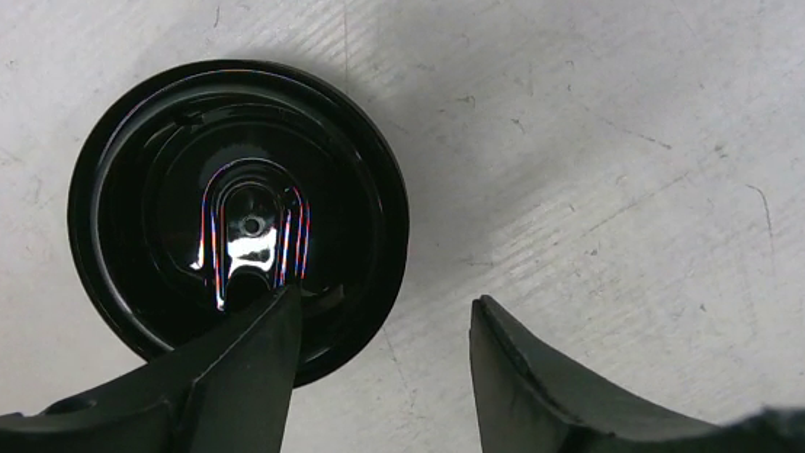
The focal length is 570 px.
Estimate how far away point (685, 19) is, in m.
0.165
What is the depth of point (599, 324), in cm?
19.6
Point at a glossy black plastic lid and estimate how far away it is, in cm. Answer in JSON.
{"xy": [233, 180], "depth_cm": 15.4}
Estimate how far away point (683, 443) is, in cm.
4.0
